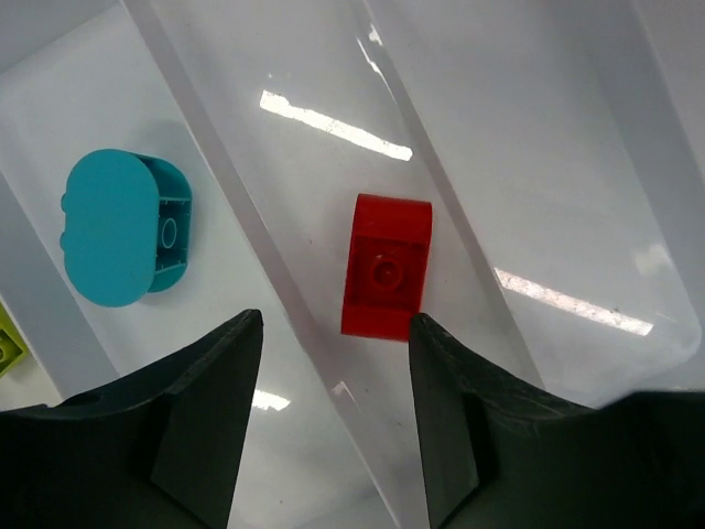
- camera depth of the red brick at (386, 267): 17.6 cm
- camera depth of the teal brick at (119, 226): 16.9 cm
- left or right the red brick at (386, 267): right
